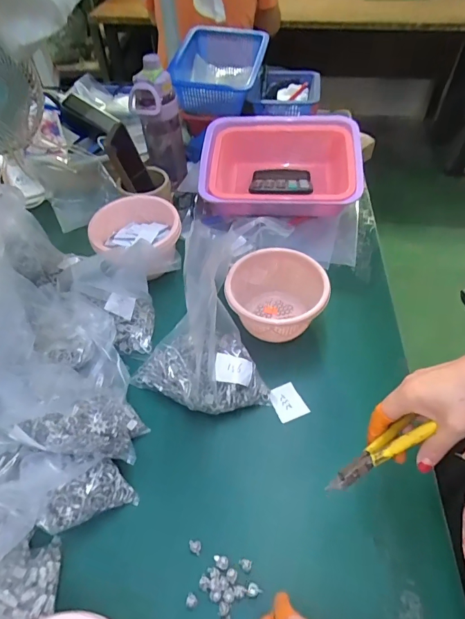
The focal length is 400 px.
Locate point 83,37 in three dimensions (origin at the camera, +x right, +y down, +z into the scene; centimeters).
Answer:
(-75.1, -137.2, 201.4)

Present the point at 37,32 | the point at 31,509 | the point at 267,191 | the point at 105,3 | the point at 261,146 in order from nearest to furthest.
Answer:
the point at 37,32
the point at 31,509
the point at 267,191
the point at 261,146
the point at 105,3

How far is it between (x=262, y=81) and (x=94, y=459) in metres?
1.01

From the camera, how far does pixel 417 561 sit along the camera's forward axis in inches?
17.53

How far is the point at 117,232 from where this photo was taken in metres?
0.74

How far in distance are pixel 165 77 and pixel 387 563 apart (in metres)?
0.83

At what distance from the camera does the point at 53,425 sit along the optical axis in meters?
0.46

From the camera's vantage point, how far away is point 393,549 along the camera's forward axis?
1.461 ft

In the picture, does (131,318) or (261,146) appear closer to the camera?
(131,318)

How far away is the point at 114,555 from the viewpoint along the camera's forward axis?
447mm

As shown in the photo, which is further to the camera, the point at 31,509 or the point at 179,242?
the point at 179,242

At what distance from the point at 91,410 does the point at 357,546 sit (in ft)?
1.11

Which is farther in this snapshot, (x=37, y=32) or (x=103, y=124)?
(x=103, y=124)

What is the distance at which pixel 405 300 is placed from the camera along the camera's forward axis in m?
2.03

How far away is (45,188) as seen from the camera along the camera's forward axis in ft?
2.87

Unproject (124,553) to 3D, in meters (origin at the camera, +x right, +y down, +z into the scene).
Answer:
(-0.121, 0.274, 0.449)

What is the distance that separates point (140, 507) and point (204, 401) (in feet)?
0.48

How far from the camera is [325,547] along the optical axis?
45.1 centimetres

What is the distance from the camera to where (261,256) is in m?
0.64

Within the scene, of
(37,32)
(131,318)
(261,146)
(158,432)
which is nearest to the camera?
(37,32)

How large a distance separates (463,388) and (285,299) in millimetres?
369

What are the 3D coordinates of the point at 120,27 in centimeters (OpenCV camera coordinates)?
(-50.8, -128.1, 181.5)

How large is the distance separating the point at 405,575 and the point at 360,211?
0.65 m
